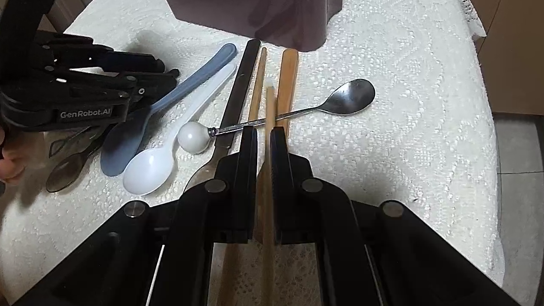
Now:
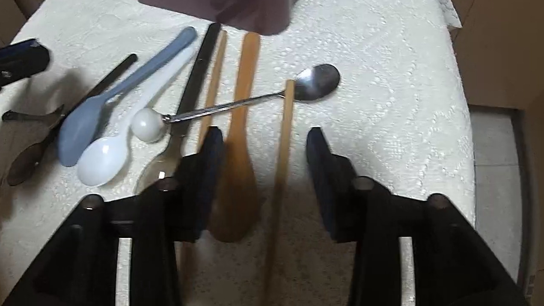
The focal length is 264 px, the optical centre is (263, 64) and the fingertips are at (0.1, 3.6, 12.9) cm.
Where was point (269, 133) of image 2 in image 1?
[309, 144]
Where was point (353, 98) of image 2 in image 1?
[385, 110]
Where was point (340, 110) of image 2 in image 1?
[374, 122]
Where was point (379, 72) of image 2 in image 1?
[409, 85]
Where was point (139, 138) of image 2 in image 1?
[185, 149]
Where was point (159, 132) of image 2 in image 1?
[205, 144]
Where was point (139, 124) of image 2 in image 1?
[185, 136]
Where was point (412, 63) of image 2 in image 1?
[439, 75]
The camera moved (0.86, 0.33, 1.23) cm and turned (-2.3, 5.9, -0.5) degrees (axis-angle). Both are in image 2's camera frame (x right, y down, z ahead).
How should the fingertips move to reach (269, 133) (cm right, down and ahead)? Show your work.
Same point in image 1: (309, 144)
Lens distortion: too large to triangulate
Estimated depth ≈ 15.4 cm
Right of the camera = (x - centre x) × depth / focal length = (269 - 263) × 15.4 / 264 = 0.4 cm
Down from the camera = (y - centre y) × depth / focal length = (133 - 64) × 15.4 / 264 = 4.0 cm
Offset = (right, down, depth) - fingertips = (0.4, 4.0, 15.4) - (0.1, 3.6, 12.9) = (0.3, 0.4, 2.5) cm
Is that point where the fingertips would close? no
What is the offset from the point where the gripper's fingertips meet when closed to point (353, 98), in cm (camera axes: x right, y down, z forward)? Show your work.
Same point in image 1: (385, 110)
Lens distortion: too large to triangulate
Estimated depth ≈ 16.3 cm
Right of the camera ≈ 5.8 cm
Down from the camera ≈ 2.2 cm
Offset = (right, down, depth) - fingertips = (5.8, 2.2, 16.3) - (0.1, 3.6, 12.9) = (5.7, -1.4, 3.4) cm
Is that point where the fingertips would close? no
